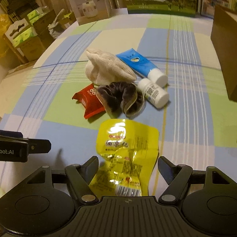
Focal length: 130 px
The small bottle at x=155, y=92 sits 7.2 inches from the camera.
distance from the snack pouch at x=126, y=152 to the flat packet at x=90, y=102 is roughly 3.8 inches
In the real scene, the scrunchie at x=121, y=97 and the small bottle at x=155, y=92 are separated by 1.9 inches, point to point.
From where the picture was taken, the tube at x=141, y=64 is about 9.3 inches away.
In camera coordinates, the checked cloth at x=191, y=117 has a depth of 7.1 inches.
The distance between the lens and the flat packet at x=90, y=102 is 8.0 inches.
